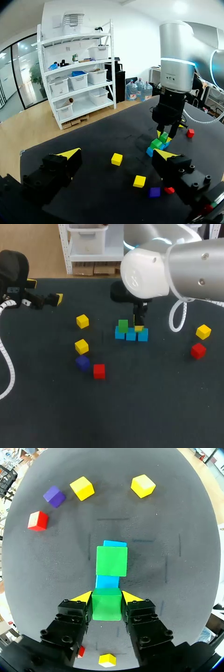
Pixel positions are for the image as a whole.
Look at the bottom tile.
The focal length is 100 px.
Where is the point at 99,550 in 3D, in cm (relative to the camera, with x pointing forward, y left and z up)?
(9.6, 1.2, 0.9)

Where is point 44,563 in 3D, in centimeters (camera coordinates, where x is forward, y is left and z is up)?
(15.9, 12.9, -0.8)

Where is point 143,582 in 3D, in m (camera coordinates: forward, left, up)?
(0.155, -0.051, -0.038)

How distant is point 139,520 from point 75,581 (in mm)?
149

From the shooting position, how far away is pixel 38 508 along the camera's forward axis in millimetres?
158

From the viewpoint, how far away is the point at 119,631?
158mm

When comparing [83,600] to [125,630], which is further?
[125,630]

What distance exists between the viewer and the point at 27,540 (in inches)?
6.31

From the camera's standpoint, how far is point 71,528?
0.512ft

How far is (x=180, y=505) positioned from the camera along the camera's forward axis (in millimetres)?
147

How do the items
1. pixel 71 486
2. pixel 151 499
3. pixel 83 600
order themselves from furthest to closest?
pixel 151 499 > pixel 71 486 > pixel 83 600

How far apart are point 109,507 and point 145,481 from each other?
3.17 inches

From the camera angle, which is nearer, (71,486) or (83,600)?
(83,600)

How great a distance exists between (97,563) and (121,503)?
12.0 centimetres

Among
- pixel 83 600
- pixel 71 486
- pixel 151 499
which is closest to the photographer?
pixel 83 600

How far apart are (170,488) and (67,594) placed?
305mm

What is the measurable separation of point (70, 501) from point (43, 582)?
0.553ft

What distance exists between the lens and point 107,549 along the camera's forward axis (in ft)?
0.315

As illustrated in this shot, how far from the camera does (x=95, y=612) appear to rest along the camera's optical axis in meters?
0.091

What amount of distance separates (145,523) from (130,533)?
0.033 m

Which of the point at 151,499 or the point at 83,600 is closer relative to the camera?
the point at 83,600

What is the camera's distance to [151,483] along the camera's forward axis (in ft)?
0.395

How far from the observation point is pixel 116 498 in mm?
152
